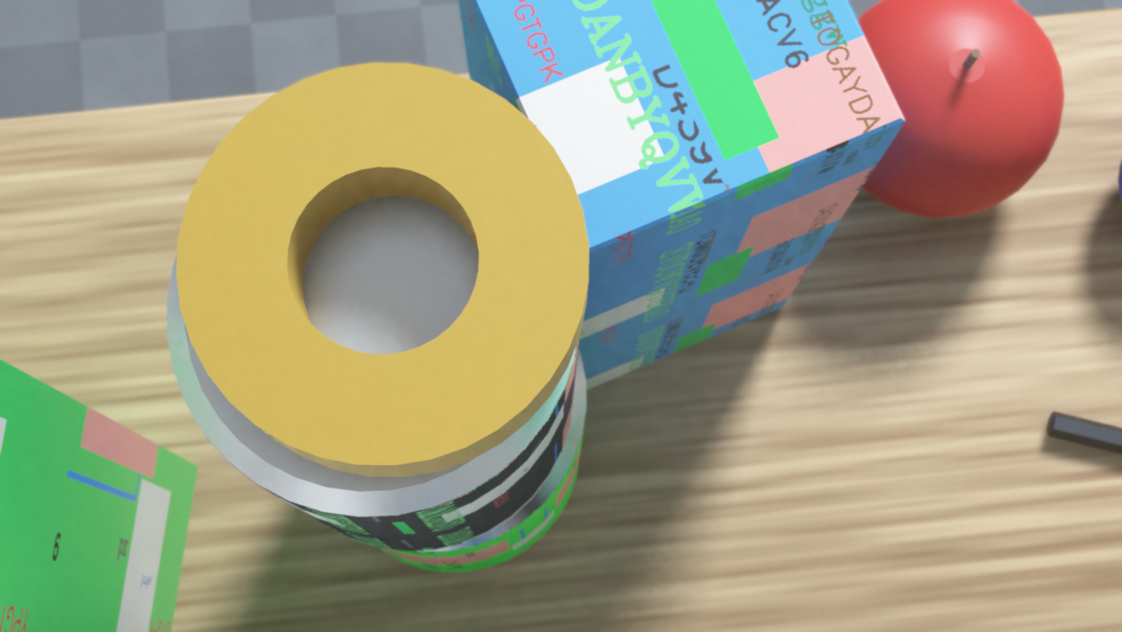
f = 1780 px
(1) Check the photo: how much farther is the spot at pixel <950, 59> than the box at <691, 149> in cm?
Solution: 13.8 centimeters
(2) The spot at pixel <789, 466> closer than the spot at pixel <538, 423>? True or false?
Solution: false
(3) Is the spot at pixel <1024, 40> farther from the camera than the spot at pixel <155, 16>, or is it the other way around?
Solution: the spot at pixel <155, 16>
(4) Q: distance between the spot at pixel <798, 273> and the box at <691, 149> in cm?
Solution: 14.5 centimeters
(5) Please report the distance between the lens and the spot at pixel <658, 298>. (in cm)
Solution: 43.1 centimeters
(6) Checking: how far is the spot at pixel <798, 273> from my camera right now in cm?
Solution: 48.8 centimeters
(7) Could you work out the distance between the spot at pixel <950, 59> and the spot at pixel <789, 466> in cm?
Solution: 12.8 centimeters
(8) distance the spot at pixel <538, 423> and the spot at pixel <155, 16>
(in cm)
Solution: 93.9 centimeters
